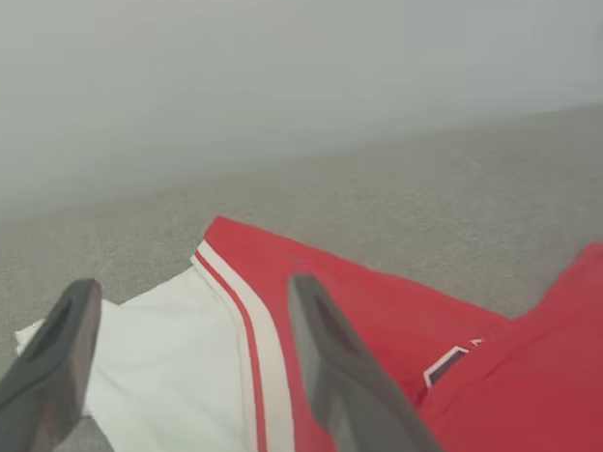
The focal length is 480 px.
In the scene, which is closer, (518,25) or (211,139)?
(211,139)

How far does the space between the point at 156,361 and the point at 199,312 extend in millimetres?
42

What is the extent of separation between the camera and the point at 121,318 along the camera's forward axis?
0.241 meters

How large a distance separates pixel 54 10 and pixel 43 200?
197 mm

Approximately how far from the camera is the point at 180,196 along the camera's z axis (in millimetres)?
358

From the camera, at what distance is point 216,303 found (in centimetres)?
26.4

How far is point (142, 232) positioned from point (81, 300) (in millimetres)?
237

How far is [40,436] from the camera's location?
0.214ft

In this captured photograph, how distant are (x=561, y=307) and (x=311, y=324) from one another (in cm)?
24.9

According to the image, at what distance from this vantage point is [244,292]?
0.859 feet

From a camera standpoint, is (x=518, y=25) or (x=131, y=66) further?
(x=518, y=25)

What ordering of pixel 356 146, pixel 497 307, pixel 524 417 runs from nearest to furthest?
pixel 524 417, pixel 497 307, pixel 356 146

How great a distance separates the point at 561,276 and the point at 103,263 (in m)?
0.284

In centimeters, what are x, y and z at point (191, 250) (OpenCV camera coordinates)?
(-7.2, 1.6, 30.6)

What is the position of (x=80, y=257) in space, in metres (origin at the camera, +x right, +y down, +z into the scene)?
(-0.144, 0.020, 0.292)

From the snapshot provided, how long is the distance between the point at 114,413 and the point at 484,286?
0.227m

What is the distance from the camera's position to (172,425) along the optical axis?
19.7 cm

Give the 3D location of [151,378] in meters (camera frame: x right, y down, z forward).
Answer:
(-0.071, 0.072, 0.213)

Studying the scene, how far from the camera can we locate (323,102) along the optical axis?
58.2 cm

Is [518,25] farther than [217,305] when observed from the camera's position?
Yes

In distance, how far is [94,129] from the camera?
467 mm

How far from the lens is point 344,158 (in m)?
0.418

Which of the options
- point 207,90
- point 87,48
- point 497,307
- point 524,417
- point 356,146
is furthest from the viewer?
point 356,146
